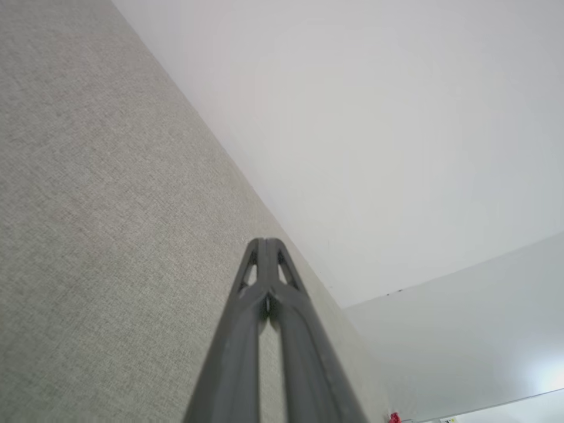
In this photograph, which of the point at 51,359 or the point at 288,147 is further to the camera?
the point at 288,147

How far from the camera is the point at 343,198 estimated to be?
26.88 inches

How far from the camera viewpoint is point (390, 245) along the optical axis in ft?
2.50

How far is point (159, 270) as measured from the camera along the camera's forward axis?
0.21 metres

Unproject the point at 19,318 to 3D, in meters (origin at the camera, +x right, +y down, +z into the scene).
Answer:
(-0.125, 0.051, 0.130)

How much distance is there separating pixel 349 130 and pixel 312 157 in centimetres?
9.1

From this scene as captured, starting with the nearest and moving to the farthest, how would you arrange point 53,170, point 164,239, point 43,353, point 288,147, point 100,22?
point 43,353 < point 53,170 < point 164,239 < point 100,22 < point 288,147

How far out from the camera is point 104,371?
154 mm

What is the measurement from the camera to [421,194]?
67.4cm

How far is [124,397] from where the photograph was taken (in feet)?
0.52

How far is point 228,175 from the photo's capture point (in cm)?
39.3

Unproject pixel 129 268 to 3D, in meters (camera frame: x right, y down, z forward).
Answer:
(-0.102, 0.038, 0.190)

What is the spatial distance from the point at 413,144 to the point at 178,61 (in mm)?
486

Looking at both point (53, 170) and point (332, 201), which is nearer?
point (53, 170)

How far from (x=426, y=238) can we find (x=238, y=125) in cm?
53.7

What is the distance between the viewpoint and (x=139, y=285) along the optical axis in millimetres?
191

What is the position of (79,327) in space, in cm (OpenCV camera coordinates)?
(-11.0, 6.3, 15.1)

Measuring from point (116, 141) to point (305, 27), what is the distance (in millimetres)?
404

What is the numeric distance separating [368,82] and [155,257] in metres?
0.49

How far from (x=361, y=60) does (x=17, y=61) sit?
1.621ft

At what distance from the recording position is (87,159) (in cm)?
19.6

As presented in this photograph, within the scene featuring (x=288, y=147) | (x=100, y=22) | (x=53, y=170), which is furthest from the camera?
(x=288, y=147)

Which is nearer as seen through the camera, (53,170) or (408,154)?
(53,170)
